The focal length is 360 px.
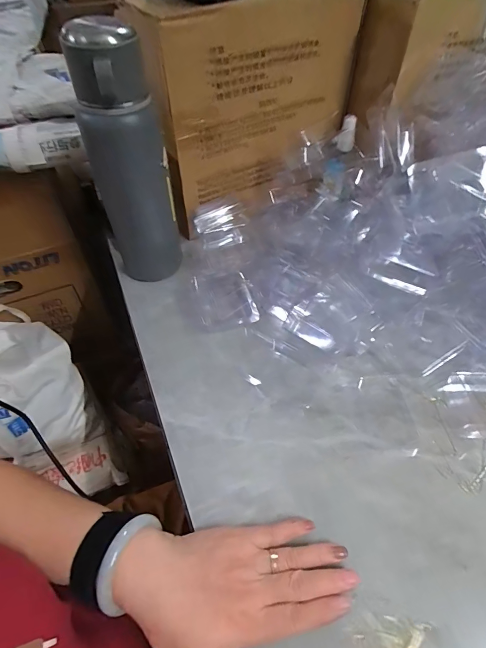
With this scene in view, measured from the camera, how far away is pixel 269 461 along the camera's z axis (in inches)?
13.95

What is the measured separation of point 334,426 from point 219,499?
13.6 cm

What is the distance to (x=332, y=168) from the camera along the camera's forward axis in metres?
0.567

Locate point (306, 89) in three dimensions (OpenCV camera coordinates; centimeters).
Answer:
(8.8, -32.6, 50.4)

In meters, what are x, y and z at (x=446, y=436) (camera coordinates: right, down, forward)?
(0.209, 0.115, 0.371)

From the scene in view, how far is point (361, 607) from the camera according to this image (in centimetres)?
28.3

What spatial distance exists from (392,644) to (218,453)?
0.646 ft

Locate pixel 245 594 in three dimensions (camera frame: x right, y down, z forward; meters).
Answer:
(0.002, 0.201, 0.269)

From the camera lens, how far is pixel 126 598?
25.9 centimetres

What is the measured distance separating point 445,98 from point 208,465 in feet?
1.879

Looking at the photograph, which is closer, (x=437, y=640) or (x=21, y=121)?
(x=437, y=640)

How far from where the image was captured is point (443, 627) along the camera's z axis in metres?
0.278

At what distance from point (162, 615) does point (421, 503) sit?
23.5cm

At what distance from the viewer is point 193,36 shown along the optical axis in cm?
39.9

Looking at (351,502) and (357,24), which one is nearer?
(351,502)

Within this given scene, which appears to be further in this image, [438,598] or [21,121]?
[21,121]

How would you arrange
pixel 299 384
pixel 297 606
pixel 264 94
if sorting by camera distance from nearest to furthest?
pixel 297 606 < pixel 299 384 < pixel 264 94

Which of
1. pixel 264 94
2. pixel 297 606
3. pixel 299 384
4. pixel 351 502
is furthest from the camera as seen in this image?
pixel 264 94

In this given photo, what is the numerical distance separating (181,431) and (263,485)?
0.100 m

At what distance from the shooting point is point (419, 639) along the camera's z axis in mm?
272

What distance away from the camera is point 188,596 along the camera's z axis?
261 millimetres

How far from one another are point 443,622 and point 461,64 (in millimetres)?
624

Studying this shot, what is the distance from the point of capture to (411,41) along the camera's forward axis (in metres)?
0.435
